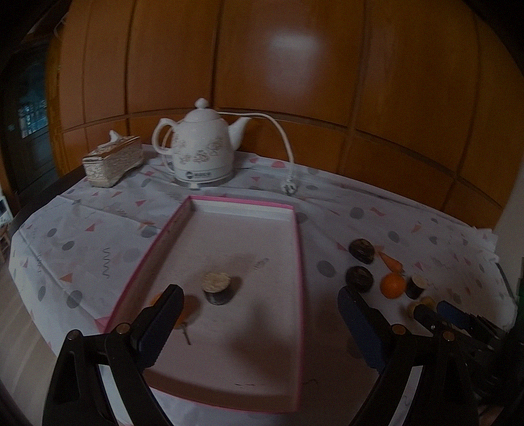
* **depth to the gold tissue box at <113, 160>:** 41 cm.
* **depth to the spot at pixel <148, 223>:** 32 cm.
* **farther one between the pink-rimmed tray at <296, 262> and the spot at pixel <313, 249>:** The spot at pixel <313, 249>.
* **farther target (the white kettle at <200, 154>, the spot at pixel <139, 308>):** The white kettle at <200, 154>.
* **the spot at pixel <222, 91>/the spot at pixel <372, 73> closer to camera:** The spot at pixel <372, 73>.
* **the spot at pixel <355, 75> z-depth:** 34 cm.
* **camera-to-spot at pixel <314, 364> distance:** 16 cm.
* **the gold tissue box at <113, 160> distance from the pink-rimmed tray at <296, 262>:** 52 cm.
